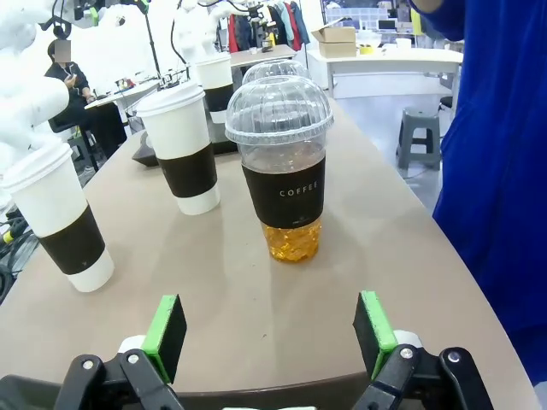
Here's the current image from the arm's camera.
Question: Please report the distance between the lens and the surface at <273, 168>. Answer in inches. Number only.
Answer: 9

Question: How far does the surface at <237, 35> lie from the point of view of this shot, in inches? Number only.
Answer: 145

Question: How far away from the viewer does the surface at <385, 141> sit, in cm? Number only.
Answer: 268

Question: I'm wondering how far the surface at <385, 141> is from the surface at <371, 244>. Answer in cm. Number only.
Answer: 263

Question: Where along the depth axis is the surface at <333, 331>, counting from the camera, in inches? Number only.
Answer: 10

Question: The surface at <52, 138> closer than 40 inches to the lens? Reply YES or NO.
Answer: YES.

